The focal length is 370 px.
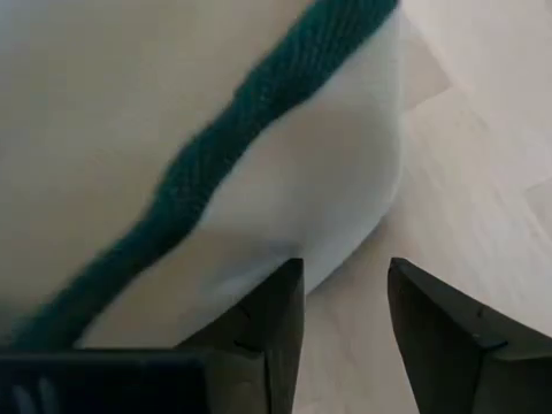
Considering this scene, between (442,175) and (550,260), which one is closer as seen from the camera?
(550,260)

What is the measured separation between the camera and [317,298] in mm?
147

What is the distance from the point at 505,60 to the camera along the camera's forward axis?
0.471 feet

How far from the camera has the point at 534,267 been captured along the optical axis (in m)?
0.119

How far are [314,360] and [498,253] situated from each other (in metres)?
0.078

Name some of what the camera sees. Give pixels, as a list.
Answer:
- green strap [225,161]

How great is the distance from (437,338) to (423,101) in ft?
0.370

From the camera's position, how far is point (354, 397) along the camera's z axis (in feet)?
0.427

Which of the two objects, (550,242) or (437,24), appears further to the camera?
(437,24)

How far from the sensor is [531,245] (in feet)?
0.396

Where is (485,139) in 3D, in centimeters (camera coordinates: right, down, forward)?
(8.2, -2.6, 13.8)

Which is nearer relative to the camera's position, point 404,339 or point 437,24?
point 404,339

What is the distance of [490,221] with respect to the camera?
12.8 centimetres

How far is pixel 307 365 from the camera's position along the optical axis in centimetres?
14.0

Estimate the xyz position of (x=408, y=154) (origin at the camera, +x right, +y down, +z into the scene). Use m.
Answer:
(0.055, -0.022, 0.148)

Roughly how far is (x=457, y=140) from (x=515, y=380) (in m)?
0.115

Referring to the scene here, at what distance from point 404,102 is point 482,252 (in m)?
0.070

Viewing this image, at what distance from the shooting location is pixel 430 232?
0.444 ft
